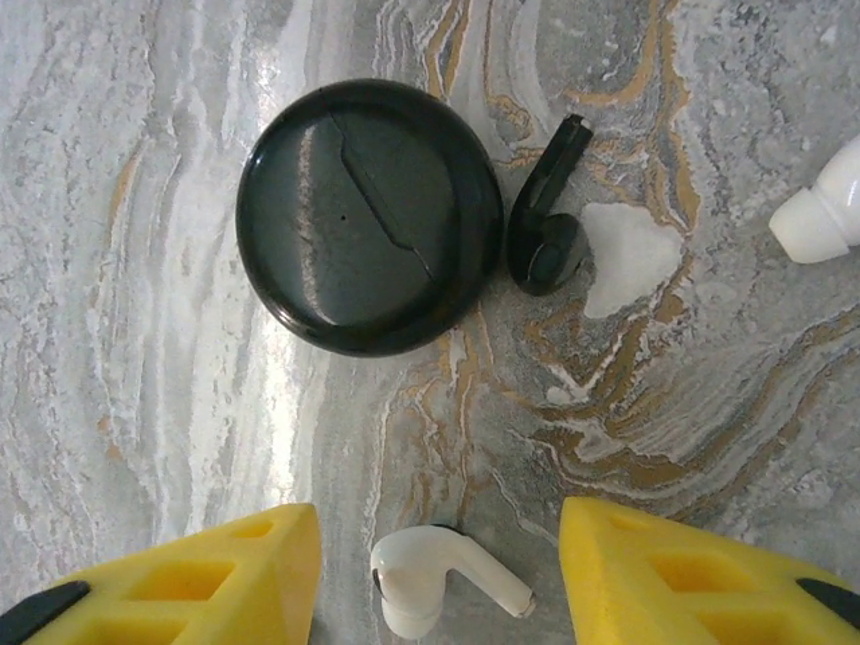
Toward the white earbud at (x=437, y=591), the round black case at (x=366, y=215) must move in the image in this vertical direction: down.
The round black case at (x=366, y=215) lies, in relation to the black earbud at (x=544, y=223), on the left side of it in the image.
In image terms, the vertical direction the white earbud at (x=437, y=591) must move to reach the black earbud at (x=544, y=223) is up.
